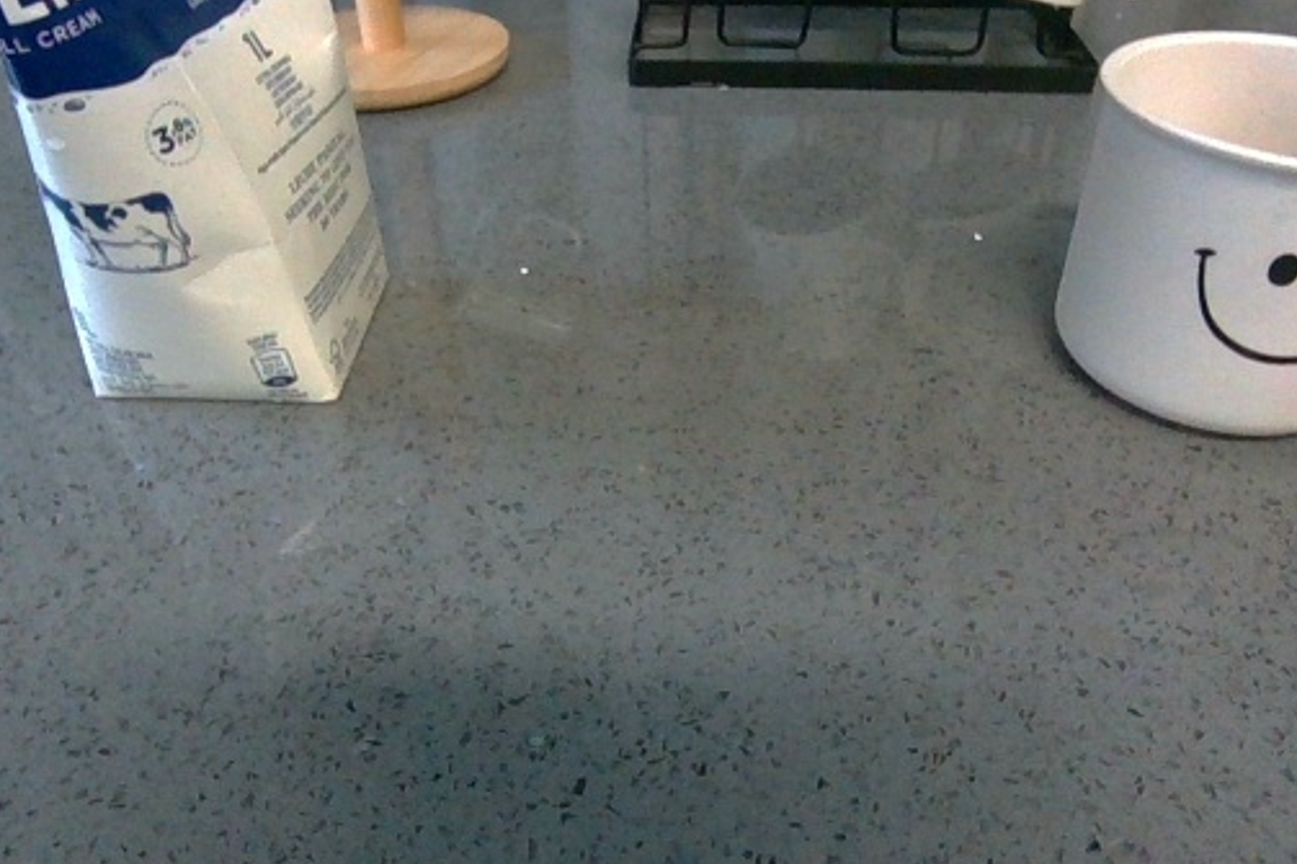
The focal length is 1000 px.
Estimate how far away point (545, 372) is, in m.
0.312
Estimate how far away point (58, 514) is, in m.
0.263
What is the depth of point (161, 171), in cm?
23.7
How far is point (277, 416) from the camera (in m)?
0.293
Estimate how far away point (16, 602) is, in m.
0.240
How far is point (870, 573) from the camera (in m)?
0.245
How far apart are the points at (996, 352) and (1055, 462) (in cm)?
5.3
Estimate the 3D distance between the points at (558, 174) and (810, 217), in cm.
10.8
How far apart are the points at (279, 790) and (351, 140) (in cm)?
18.6
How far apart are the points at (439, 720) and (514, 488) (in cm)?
7.0
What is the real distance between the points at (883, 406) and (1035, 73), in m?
0.296
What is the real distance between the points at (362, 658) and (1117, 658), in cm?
16.8
